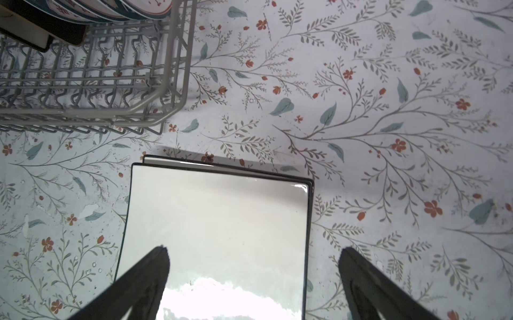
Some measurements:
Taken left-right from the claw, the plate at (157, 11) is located 135 millimeters to the left.
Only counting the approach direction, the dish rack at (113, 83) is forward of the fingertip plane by 238 millimeters.
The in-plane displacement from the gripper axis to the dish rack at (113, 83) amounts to 218 millimeters to the left and 56 millimeters up.
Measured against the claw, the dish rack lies left.
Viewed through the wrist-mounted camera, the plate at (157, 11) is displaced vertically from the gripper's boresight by 145 millimeters up.
